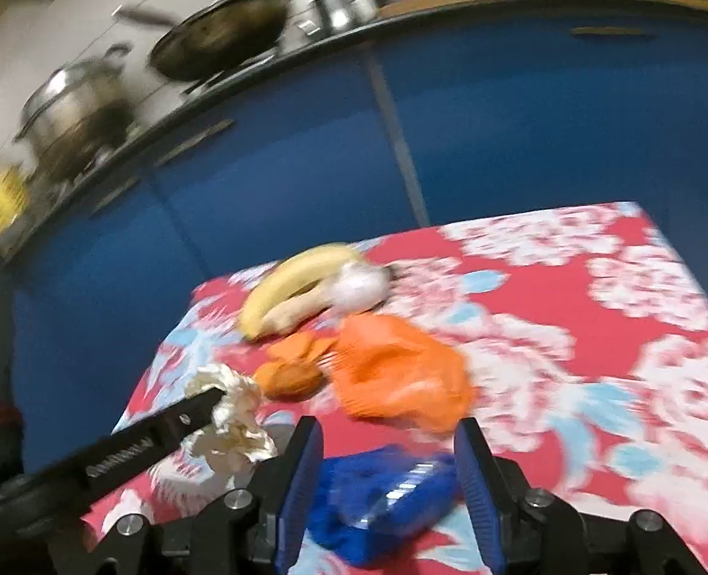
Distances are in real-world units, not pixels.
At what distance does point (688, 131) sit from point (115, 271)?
108.5 centimetres

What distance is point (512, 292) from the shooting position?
0.285 m

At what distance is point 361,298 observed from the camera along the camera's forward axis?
1.038 ft

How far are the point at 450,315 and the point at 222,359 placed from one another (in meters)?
0.223

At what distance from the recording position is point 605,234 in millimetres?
302

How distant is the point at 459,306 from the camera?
0.966 ft

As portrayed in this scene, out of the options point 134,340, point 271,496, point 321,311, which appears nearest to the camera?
point 271,496

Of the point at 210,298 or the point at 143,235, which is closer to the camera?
the point at 210,298

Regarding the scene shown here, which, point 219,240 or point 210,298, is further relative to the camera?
point 219,240

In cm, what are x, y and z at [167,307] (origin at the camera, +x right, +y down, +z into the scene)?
(-37.2, 3.1, 69.2)

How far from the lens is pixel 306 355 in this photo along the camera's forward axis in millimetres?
299

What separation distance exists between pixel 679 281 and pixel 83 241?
34.99 inches

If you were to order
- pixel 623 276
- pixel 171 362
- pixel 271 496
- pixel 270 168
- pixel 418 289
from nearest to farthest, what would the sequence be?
pixel 271 496
pixel 623 276
pixel 418 289
pixel 171 362
pixel 270 168

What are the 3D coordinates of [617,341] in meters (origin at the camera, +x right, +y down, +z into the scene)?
(0.175, 0.032, 0.207)

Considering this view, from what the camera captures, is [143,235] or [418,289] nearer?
[418,289]

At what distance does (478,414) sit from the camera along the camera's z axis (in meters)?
0.209

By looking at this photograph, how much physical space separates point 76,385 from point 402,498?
1059 mm

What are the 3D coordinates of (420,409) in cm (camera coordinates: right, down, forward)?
(3.7, 6.9, 20.5)

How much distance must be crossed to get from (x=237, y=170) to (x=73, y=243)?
403mm

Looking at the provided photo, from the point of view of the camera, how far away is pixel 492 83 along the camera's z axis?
0.448 meters

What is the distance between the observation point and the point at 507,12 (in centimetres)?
38.2

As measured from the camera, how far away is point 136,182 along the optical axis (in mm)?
548

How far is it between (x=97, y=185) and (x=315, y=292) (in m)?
0.506
